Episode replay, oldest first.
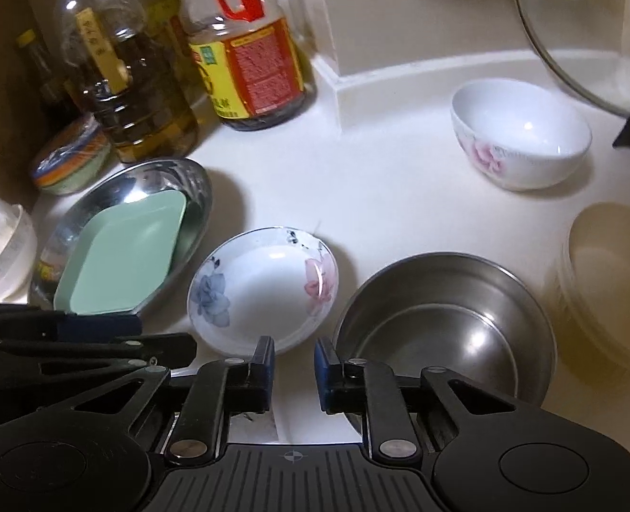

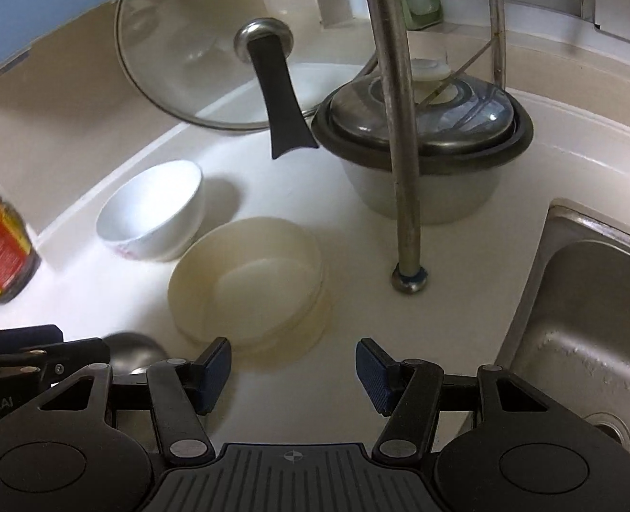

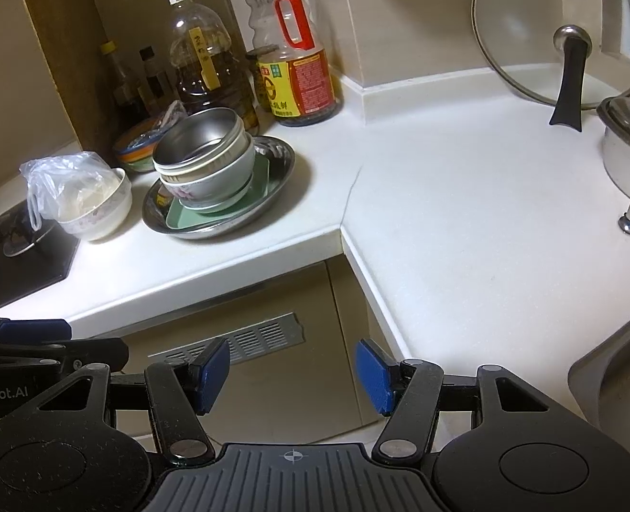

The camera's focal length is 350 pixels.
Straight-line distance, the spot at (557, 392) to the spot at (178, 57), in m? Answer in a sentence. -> The segment joining the spot at (557, 392) and the spot at (178, 57) has a length of 0.610 m.
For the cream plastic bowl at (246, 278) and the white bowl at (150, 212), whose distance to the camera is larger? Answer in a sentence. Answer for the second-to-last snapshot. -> Of the cream plastic bowl at (246, 278) and the white bowl at (150, 212), the one sitting further away is the white bowl.
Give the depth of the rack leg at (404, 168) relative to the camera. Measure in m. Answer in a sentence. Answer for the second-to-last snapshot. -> The distance between the lens and the rack leg at (404, 168) is 0.197 m.
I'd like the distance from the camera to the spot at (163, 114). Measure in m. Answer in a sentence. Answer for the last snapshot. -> The distance from the camera to the spot at (163, 114) is 0.614 m.
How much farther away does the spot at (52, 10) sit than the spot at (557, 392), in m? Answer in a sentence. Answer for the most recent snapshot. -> The extra depth of the spot at (52, 10) over the spot at (557, 392) is 0.143 m.
